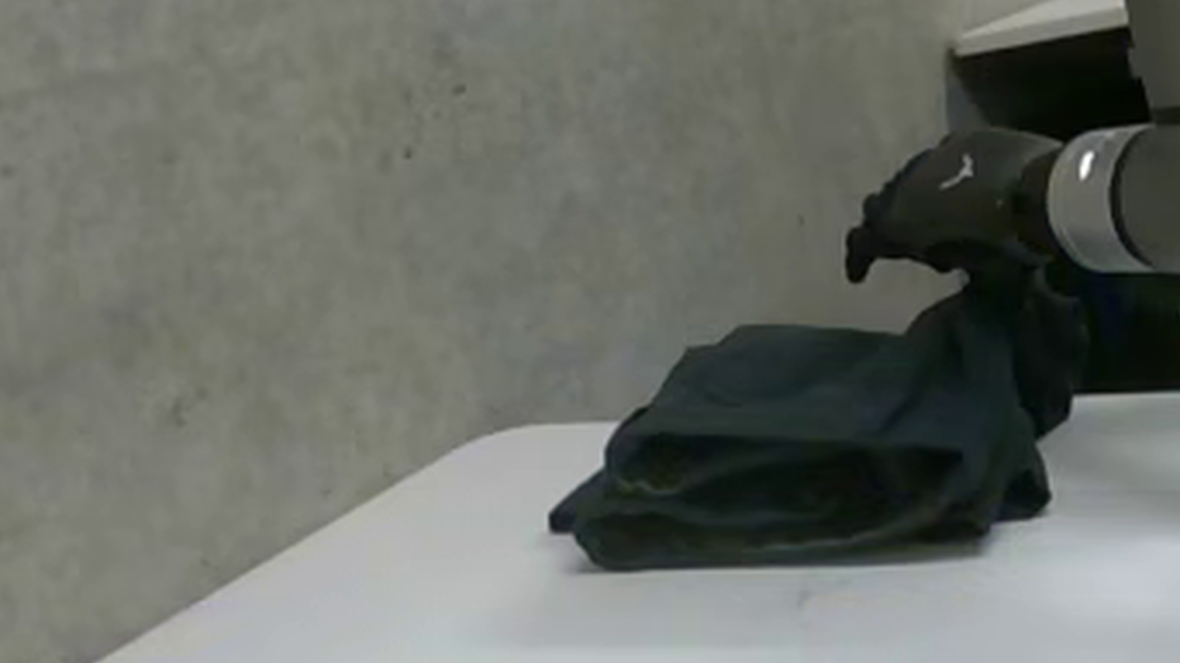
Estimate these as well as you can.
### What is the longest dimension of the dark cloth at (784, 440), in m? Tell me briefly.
0.234 metres.

